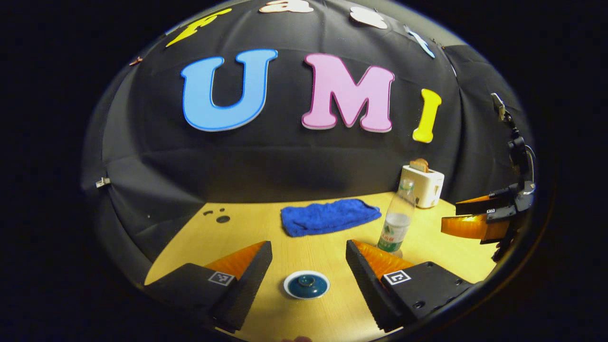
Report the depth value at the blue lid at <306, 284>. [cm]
18.9

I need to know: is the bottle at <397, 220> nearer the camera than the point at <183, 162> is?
Yes

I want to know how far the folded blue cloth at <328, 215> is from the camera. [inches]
18.5

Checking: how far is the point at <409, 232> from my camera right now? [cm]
34.5

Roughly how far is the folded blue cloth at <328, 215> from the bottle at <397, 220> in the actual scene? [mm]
257

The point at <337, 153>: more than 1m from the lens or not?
No

